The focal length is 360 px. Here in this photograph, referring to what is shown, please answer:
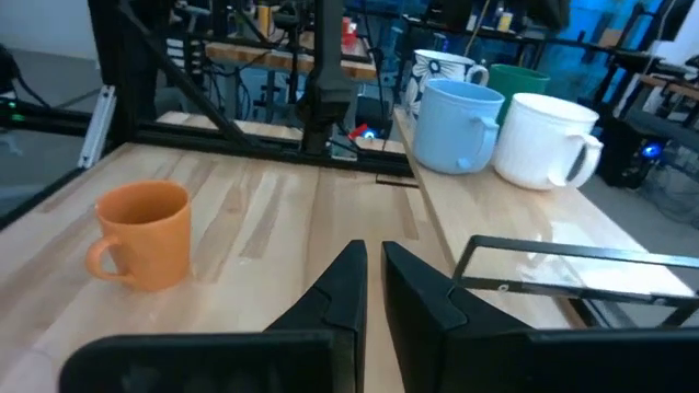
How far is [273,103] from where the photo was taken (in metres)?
2.828

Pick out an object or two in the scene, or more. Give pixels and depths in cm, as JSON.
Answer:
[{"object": "dark green cup", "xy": [526, 80], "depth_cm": 45.7}]

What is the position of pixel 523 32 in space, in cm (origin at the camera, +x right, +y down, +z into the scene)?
(191.0, -180.7, 387.6)

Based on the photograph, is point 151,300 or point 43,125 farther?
point 43,125

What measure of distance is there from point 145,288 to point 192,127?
0.433 metres

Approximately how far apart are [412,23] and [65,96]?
308.4cm

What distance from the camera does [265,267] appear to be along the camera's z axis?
0.444 metres

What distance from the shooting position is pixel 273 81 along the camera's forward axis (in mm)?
2687

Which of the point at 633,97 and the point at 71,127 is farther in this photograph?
the point at 633,97

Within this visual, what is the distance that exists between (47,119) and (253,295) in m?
0.600

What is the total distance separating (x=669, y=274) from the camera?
0.299m

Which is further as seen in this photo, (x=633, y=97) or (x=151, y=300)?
(x=633, y=97)

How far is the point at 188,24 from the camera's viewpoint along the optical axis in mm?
1648

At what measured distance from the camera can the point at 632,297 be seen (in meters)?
0.274

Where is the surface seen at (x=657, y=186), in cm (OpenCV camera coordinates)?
(268.7, -8.5, 307.9)

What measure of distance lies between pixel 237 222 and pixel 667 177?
154.57 inches

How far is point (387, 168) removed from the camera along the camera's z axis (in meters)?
0.707

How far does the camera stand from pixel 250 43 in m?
1.606
